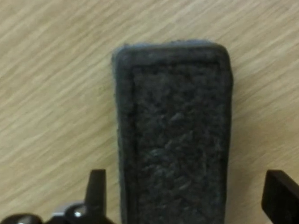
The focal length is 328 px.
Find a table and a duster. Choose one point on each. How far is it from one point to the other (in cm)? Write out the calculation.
Table: at (13, 120), depth ≈ 15.9 cm
Duster: at (176, 142), depth ≈ 14.4 cm
Difference across the image ≈ 7.8 cm
Depth difference = 15.9 - 14.4 = 1.5 cm
Total distance = √(difference across the image² + depth difference²) = √(7.8² + 1.5²) = 7.9 cm
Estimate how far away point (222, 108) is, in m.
0.14
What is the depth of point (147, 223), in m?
0.16
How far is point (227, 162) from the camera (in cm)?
15.0
